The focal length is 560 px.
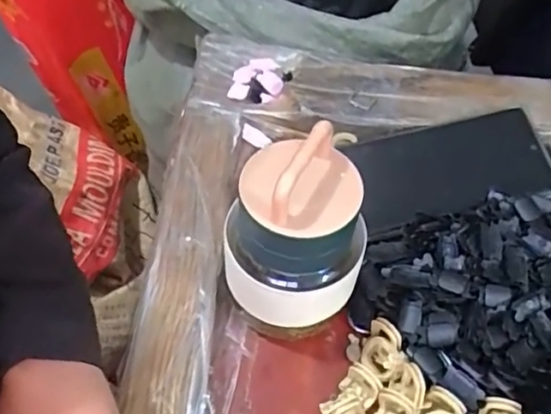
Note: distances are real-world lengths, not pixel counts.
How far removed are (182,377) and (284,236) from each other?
0.362 ft

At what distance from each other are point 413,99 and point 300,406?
0.795 feet

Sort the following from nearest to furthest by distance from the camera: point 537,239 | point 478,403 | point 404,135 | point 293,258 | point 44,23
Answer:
point 293,258
point 478,403
point 537,239
point 404,135
point 44,23

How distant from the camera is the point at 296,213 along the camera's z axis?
10.47 inches

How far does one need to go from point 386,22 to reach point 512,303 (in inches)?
11.46

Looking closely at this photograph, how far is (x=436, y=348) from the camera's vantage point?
0.320 metres

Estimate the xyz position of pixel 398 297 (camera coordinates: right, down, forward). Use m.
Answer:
(0.075, 0.055, 0.336)

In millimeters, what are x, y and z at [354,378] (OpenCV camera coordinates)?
(46, 99, 321)

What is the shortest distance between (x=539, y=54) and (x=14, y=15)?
2.248ft

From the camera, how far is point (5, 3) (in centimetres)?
73.5

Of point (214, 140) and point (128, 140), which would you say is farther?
point (128, 140)

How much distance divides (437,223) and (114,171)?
1.972 ft

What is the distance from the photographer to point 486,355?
1.033 ft

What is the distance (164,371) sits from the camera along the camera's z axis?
12.24 inches

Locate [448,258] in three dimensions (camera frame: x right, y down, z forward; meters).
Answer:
(0.107, 0.032, 0.342)

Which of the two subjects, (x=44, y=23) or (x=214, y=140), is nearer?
(x=214, y=140)

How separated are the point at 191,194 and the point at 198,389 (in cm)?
13.4

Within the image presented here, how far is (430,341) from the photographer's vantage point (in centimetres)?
32.1

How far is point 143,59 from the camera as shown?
713 millimetres

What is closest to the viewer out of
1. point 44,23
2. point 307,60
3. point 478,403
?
point 478,403

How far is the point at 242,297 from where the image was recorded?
1.031 ft

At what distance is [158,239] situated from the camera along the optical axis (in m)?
0.360

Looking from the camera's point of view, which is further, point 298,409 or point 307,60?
point 307,60
